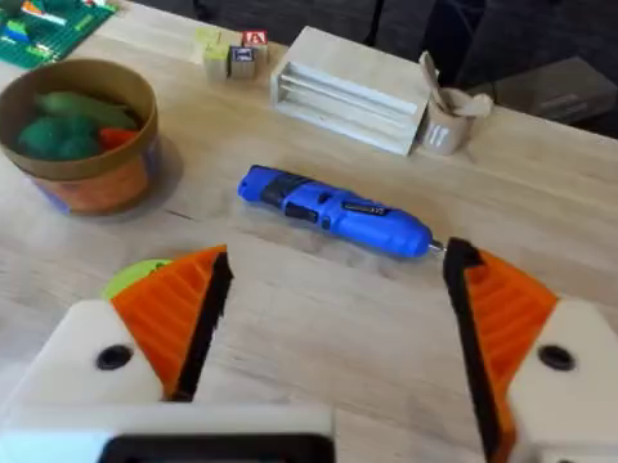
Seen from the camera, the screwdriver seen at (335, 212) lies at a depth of 47.2 cm.
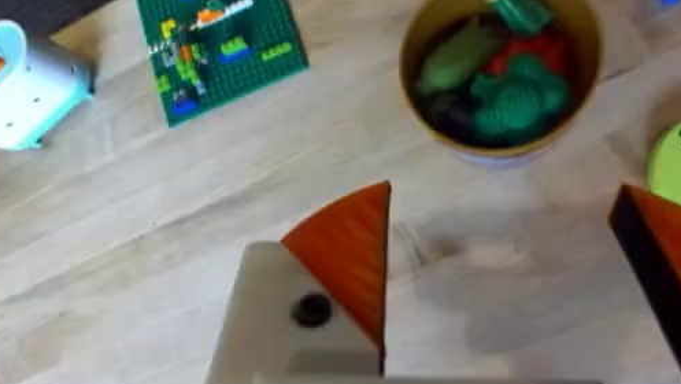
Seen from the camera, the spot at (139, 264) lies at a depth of 53.0 cm.
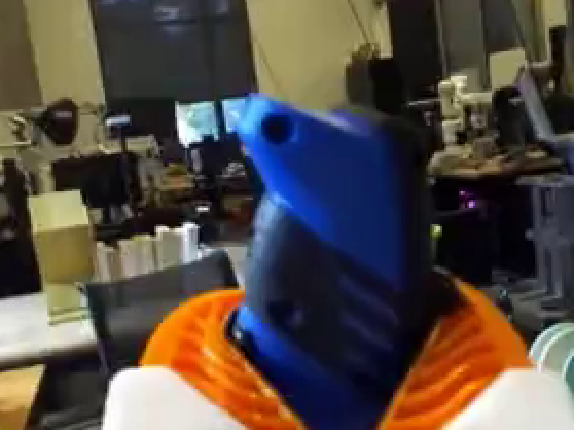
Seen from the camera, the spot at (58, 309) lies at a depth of 267.0 cm.
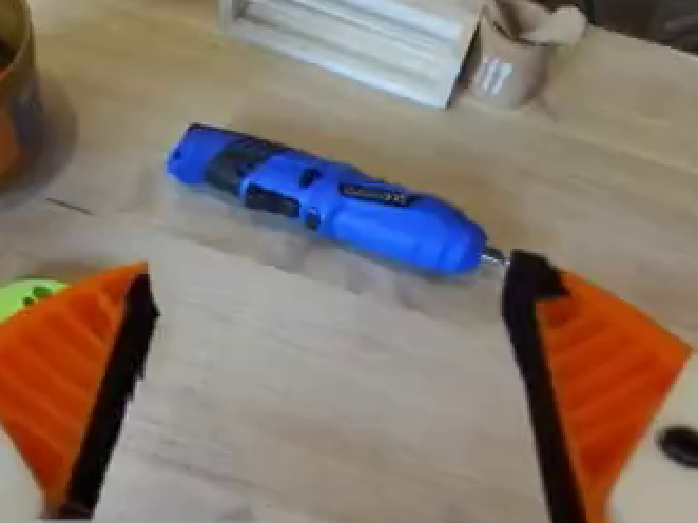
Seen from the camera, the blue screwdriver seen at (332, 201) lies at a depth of 47.1 cm.
